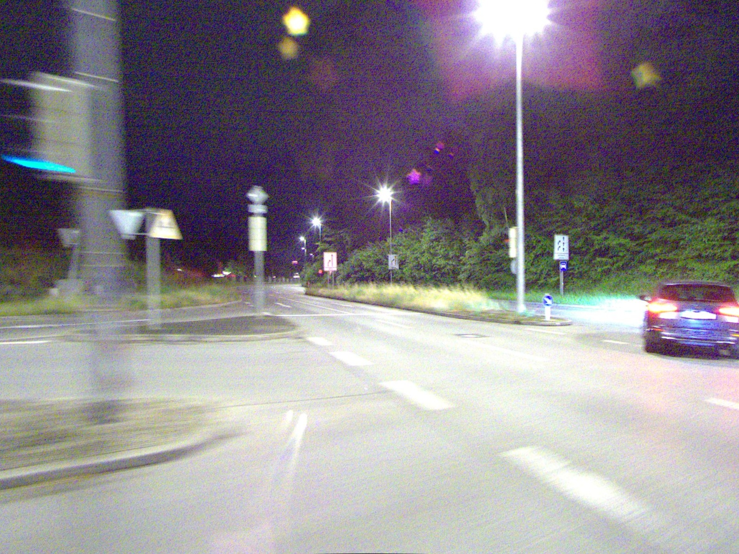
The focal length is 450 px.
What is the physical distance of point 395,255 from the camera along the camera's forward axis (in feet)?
165

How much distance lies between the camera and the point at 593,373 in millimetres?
7342

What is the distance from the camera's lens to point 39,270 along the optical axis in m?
24.5

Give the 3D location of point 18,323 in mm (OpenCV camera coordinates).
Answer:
(-10198, 1300, 13300)

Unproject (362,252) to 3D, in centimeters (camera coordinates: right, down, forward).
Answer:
(-92, -308, 5856)

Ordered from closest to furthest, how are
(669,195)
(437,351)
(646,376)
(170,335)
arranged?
1. (646,376)
2. (437,351)
3. (170,335)
4. (669,195)

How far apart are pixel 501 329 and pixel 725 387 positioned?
22.2ft

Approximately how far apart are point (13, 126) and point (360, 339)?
26.5 ft

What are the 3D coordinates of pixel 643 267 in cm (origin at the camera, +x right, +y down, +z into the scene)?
(1701, -59, 2807)

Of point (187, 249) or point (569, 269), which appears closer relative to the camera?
point (569, 269)

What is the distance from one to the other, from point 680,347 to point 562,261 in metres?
21.1

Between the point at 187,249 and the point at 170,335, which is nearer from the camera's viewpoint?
the point at 170,335

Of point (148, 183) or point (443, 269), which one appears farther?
point (443, 269)

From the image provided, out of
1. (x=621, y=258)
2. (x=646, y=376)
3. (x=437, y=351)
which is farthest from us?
(x=621, y=258)

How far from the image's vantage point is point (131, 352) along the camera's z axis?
8.77 metres

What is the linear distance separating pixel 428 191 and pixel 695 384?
46937 mm

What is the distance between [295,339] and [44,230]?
27155mm

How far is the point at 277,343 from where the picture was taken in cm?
1021

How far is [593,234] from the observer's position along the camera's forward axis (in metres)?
29.2

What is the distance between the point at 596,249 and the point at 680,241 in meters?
7.62

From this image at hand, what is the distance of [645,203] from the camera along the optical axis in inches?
1097

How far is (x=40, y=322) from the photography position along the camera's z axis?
1352cm

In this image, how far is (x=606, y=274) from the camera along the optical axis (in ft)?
97.2
